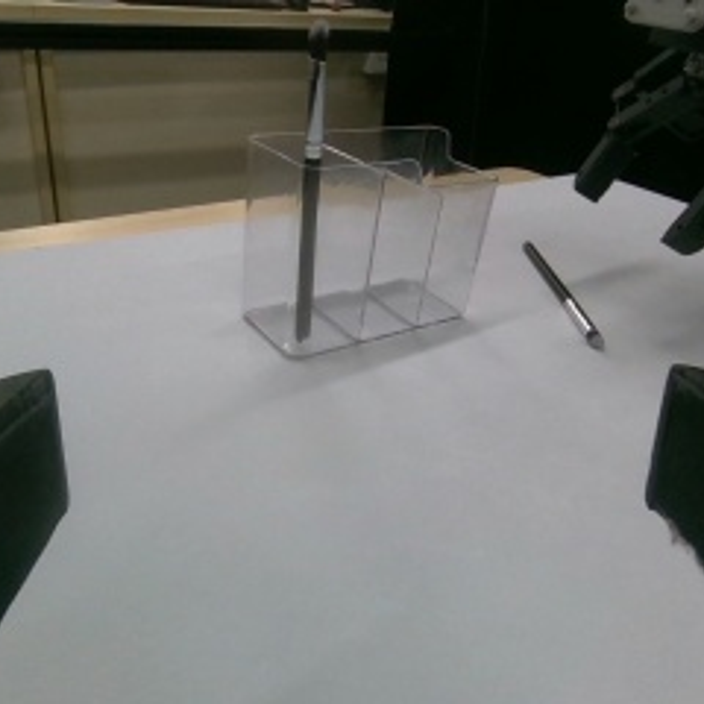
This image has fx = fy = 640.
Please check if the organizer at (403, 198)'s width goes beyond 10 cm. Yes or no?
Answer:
Yes.
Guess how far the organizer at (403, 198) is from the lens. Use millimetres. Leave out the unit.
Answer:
311
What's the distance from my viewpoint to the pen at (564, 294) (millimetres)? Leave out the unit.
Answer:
416
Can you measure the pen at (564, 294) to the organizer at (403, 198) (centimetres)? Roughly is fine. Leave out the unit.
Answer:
17
